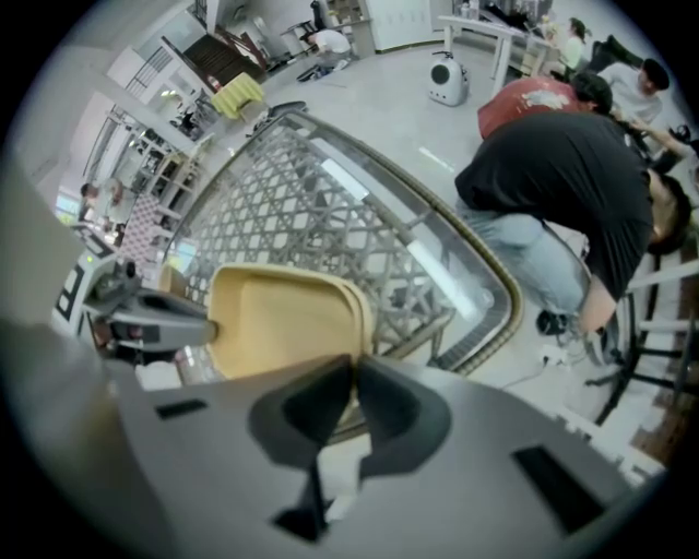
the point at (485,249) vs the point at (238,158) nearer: the point at (485,249)
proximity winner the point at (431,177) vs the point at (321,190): the point at (321,190)
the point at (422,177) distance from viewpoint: 84.8 cm
